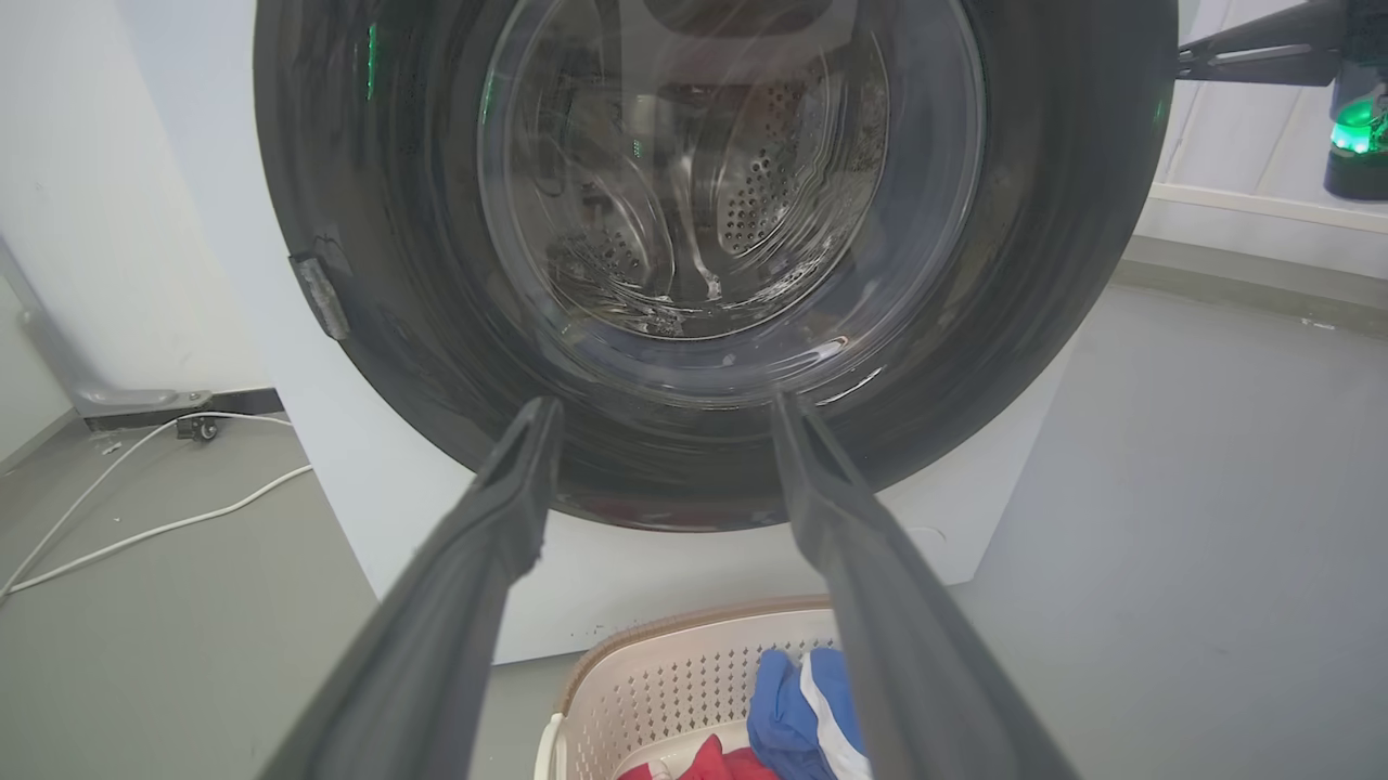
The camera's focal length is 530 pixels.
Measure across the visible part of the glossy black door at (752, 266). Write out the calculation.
Real size ≈ 48.2 cm
Edges: (293, 266), (1116, 266)
Size in pixels = 1116 - 293 = 823 px
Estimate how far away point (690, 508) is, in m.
0.395
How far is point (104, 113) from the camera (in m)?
0.677
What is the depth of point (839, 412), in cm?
38.7
